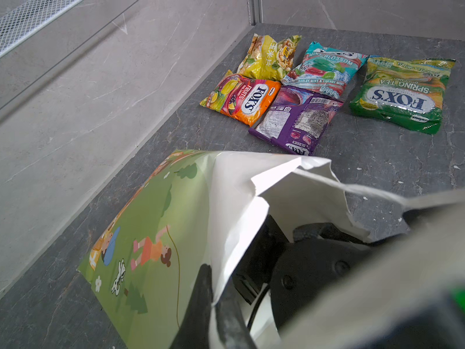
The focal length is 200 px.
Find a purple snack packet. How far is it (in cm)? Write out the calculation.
Pixel: (292, 126)
Opposite edges: (272, 103), (322, 133)
Apparent size = √((322 - 272)² + (133 - 103)²) = 58 px
Actual size ≈ 11.8 cm
Depth = focal length × actual size / apparent size = 200 × 11.8 / 58 = 40.7 cm
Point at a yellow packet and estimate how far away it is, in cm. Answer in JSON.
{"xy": [267, 63], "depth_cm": 48.4}
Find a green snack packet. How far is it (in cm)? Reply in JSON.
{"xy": [401, 93], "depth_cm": 35.9}
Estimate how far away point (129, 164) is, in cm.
49.3
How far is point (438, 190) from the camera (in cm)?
29.0
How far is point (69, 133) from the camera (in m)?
0.405
